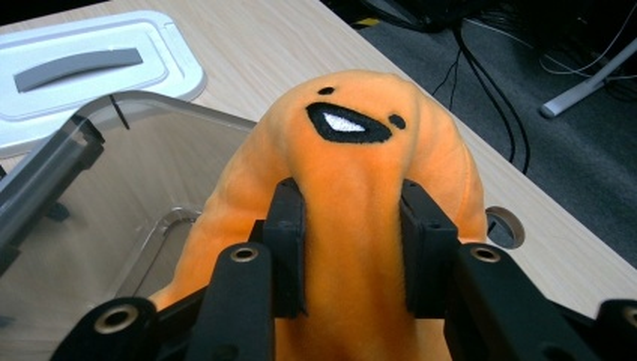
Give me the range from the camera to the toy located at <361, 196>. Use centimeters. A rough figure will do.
Approximately 8cm.
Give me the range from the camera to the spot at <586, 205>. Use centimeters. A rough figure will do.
Approximately 120cm.
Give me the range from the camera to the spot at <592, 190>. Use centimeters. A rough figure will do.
Approximately 124cm.
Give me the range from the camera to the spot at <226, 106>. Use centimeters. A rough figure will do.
Approximately 38cm.
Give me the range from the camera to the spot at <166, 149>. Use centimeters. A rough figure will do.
Approximately 25cm.
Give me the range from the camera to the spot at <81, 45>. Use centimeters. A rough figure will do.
Approximately 40cm.
